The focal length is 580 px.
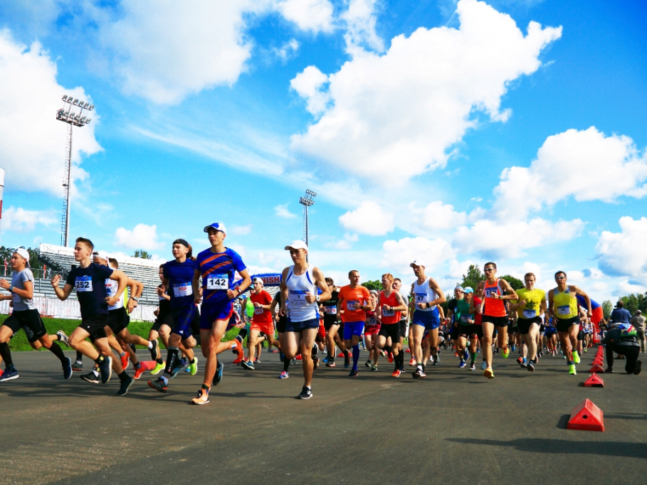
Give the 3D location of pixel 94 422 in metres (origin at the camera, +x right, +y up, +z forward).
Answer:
(-2.27, -1.78, 5.72)

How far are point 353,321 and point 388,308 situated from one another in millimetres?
1044

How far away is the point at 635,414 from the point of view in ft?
23.0

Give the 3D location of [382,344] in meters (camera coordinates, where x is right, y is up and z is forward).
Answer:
(1.29, -2.24, 12.79)

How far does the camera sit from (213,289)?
7797 mm

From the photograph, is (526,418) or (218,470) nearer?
(218,470)

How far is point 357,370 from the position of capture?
45.4 feet

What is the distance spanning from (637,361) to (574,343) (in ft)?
4.38

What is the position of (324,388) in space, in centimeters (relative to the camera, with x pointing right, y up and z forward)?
(2, -239, 953)

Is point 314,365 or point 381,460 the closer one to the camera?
point 381,460

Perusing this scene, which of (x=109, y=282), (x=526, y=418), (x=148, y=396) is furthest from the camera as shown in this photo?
(x=109, y=282)

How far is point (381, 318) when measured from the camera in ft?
42.0

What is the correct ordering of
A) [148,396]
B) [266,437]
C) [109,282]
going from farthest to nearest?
1. [109,282]
2. [148,396]
3. [266,437]

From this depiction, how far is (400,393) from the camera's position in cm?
893

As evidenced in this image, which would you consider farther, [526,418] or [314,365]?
[314,365]

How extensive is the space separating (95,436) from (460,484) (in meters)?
3.14

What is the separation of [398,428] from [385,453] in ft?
3.88

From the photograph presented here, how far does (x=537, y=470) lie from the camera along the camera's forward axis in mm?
4217

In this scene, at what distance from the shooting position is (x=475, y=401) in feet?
26.5

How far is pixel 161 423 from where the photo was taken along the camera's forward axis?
5.75 meters

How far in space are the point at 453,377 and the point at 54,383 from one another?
751cm

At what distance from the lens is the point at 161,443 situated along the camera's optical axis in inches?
191

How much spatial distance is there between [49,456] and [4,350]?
567cm
